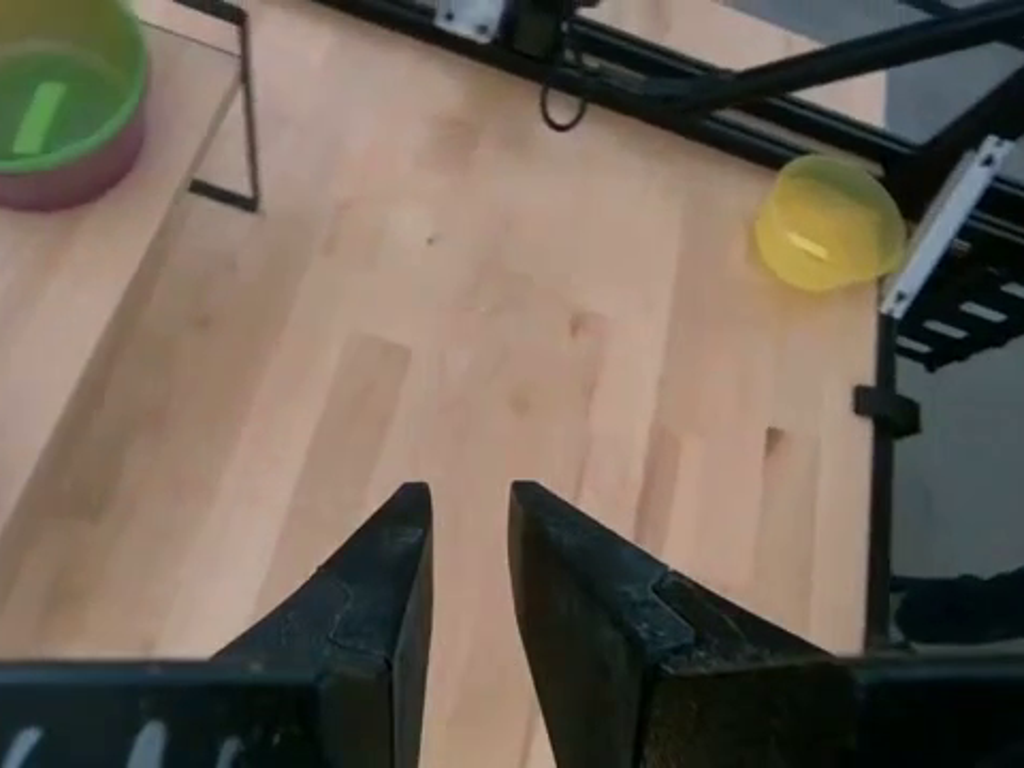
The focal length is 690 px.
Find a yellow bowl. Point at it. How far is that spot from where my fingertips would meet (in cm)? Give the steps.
Where the fingertips would meet: pixel (481, 511), depth ≈ 11.0 cm
Yellow bowl: pixel (830, 222), depth ≈ 59.4 cm
Ahead = object depth - fingertip depth = 59.4 - 11.0 = 48.4 cm
Right of the fingertips ≈ 34.9 cm
Down from the fingertips ≈ -16.4 cm
Distance = √(ahead² + right² + down²) = √(48.4² + 34.9² + (-16.4)²) = 61.9 cm
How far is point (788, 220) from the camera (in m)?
0.588
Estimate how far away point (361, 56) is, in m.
0.589
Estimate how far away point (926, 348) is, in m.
0.750
